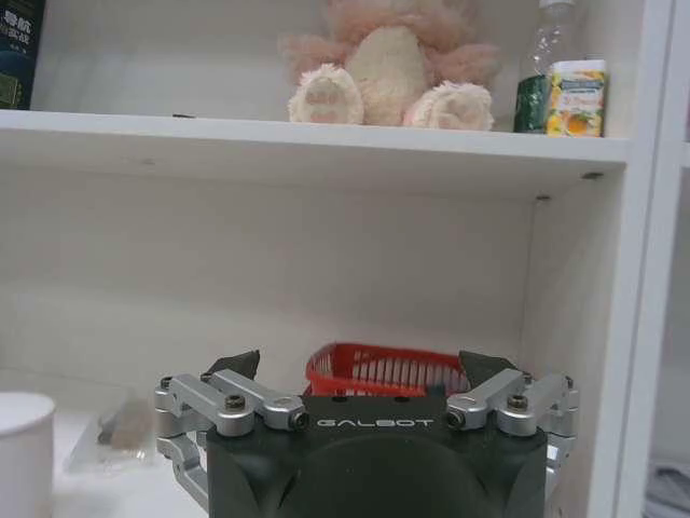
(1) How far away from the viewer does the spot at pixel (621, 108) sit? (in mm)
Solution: 334 millimetres
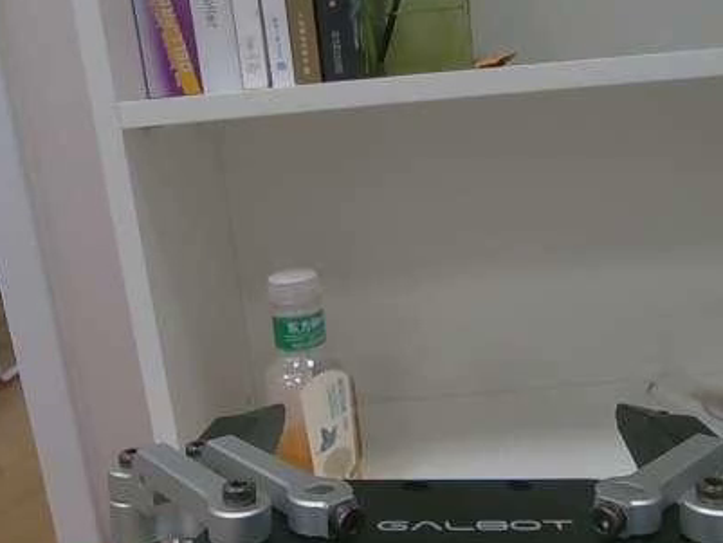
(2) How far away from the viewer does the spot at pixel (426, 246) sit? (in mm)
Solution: 750 millimetres
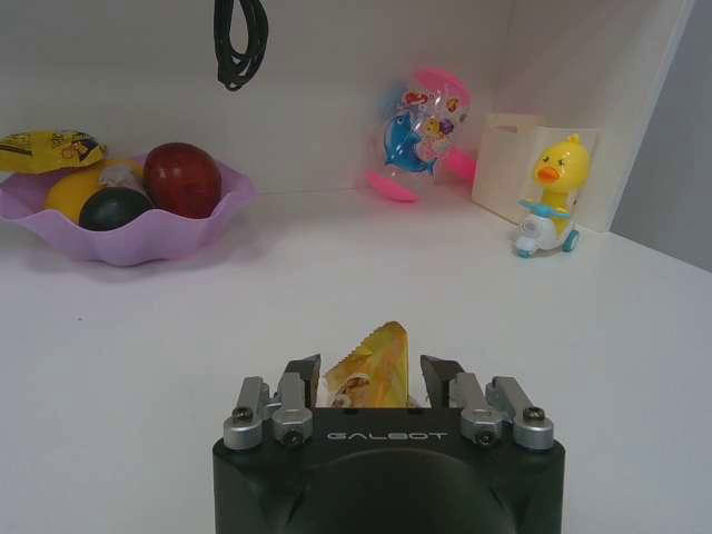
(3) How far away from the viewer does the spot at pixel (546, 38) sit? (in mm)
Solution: 592 millimetres
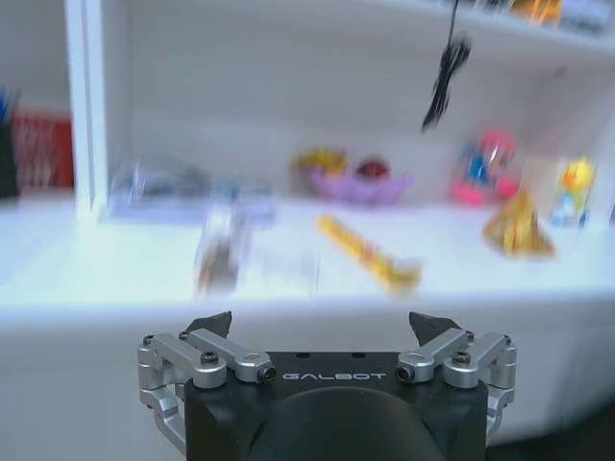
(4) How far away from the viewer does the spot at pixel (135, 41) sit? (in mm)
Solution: 644 millimetres
